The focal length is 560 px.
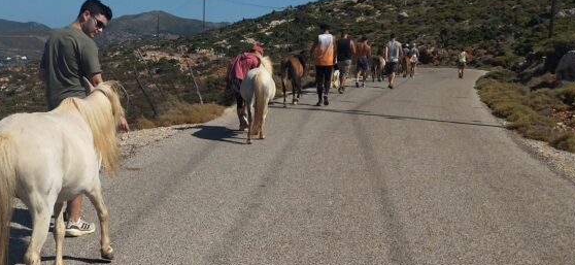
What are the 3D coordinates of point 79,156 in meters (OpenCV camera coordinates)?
(-1.59, 0.18, 4.14)

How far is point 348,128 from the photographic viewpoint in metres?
13.0

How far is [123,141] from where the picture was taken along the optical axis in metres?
11.0

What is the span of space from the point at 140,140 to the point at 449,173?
5.92 m

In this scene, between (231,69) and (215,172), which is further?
(231,69)

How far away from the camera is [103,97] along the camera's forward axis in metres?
4.85

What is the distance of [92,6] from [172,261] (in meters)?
2.53

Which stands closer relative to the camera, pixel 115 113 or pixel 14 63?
pixel 115 113

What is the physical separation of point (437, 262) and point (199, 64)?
40.4 meters

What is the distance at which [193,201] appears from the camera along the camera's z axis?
6898 mm

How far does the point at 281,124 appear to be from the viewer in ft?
43.7

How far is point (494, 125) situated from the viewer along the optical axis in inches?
573

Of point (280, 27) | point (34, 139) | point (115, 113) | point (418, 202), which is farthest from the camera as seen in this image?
point (280, 27)

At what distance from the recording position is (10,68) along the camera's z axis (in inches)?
2276

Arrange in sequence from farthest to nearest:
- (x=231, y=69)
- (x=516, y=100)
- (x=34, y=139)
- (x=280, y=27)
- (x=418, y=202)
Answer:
(x=280, y=27) > (x=516, y=100) > (x=231, y=69) > (x=418, y=202) > (x=34, y=139)

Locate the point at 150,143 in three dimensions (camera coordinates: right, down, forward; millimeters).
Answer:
(-2694, 217, 10830)

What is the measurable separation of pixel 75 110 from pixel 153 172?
13.0 feet

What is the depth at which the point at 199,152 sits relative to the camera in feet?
32.8

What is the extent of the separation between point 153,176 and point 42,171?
4.58m

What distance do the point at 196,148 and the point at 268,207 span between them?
12.5ft

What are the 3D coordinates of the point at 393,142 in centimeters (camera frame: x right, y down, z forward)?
(202, 21, 1136)

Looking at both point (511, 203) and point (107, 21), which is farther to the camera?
point (511, 203)

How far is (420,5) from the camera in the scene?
2508 inches
